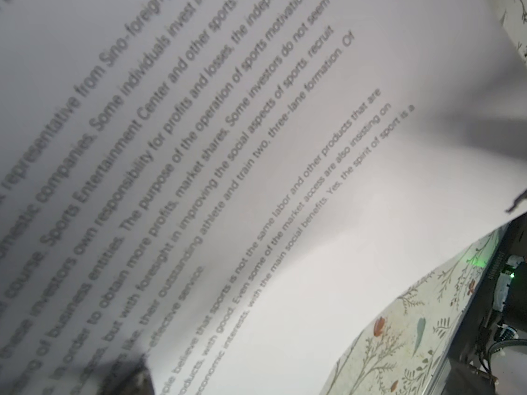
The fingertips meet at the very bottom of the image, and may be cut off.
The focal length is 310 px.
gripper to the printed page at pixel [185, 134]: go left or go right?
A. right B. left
B.
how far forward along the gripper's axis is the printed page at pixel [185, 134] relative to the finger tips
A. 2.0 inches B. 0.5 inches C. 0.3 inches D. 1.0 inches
D.
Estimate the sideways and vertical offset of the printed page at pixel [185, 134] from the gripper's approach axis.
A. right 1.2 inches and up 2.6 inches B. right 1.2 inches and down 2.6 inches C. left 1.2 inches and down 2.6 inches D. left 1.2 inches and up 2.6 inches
D.
